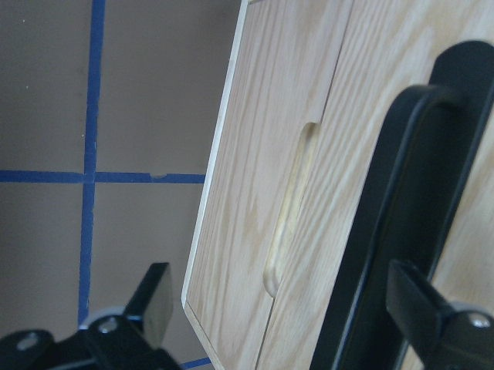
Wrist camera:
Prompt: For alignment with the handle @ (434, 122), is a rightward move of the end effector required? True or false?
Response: true

